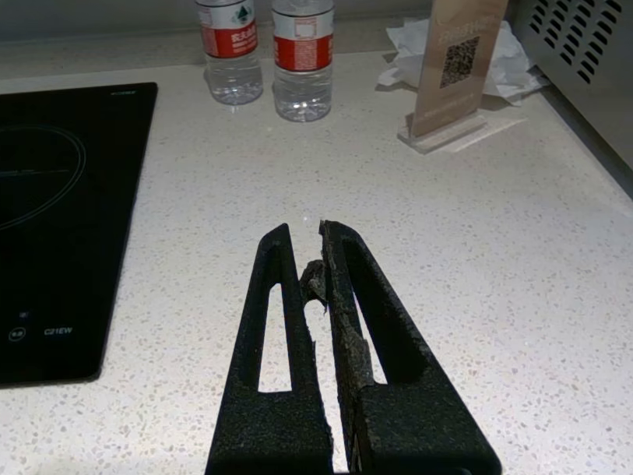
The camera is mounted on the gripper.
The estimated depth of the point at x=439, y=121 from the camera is 54.9cm.
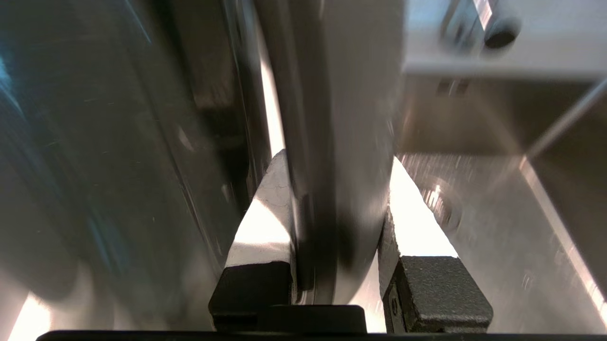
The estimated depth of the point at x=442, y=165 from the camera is 58.5cm.
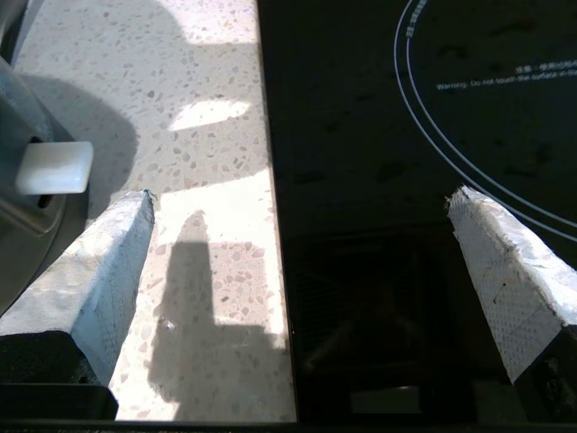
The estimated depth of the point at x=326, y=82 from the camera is 18.6cm.
